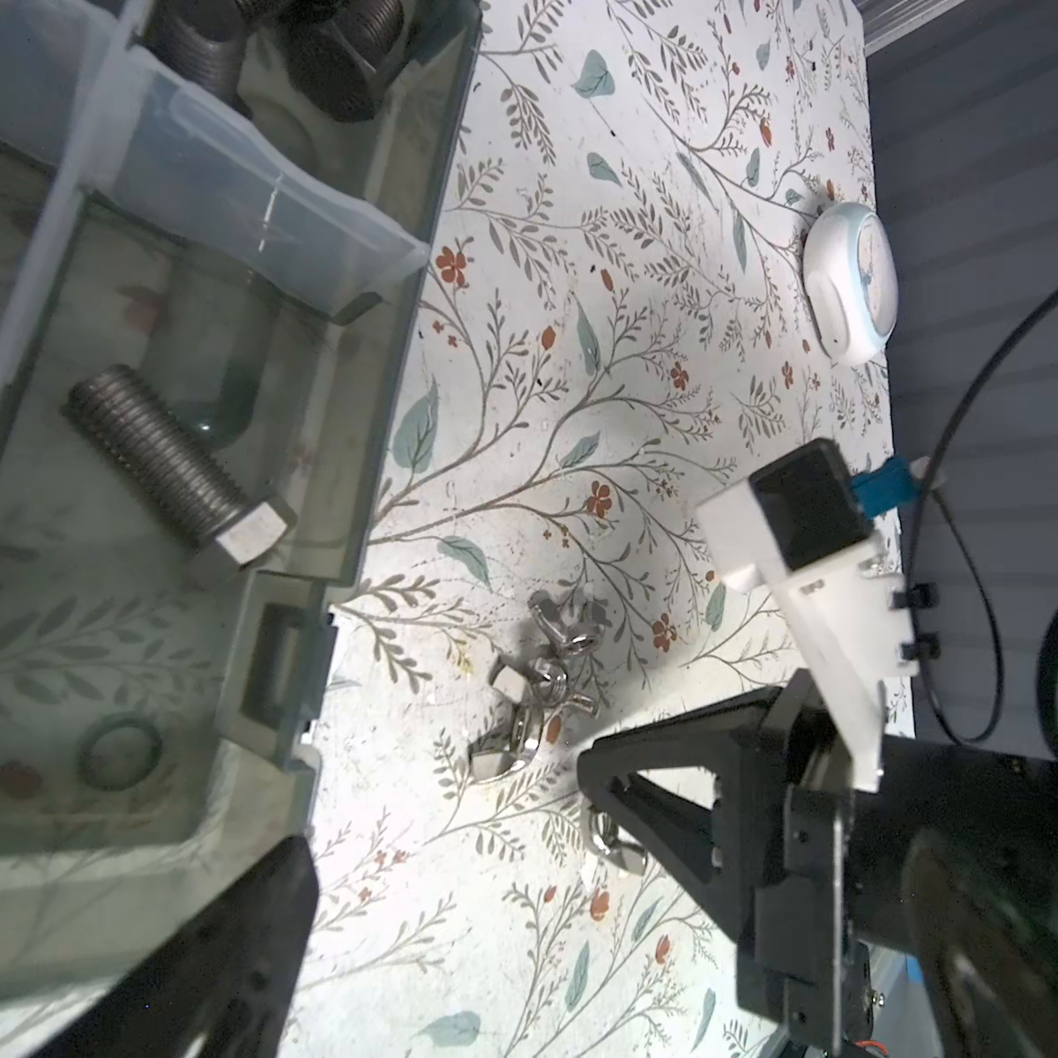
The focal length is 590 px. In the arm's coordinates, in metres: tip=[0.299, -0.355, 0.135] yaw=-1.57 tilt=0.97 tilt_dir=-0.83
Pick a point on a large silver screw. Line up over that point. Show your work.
Large silver screw: pixel (124, 416)
Going straight down, the gripper lands at: (304, 752)
Offset right in the image: about -0.050 m
Offset up in the image: about 0.079 m
Image right, in the arm's axes = (cos(yaw), sin(yaw)) = (cos(-1.57), sin(-1.57)) = (0.001, -1.000)
Image up, in the arm's axes = (-sin(yaw), cos(yaw)) = (1.000, 0.001)
Move = offset right * image right + offset up * image up = -0.050 * (0.001, -1.000) + 0.079 * (1.000, 0.001) = (0.079, 0.050) m
Goal = tip + move = (0.299, -0.355) + (0.079, 0.050) = (0.378, -0.305) m
Length of the move = sqrt(0.079^2 + 0.050^2) = 0.093 m
Lined up before moving (within 0.02 m)? 0.093 >= 0.02, so no
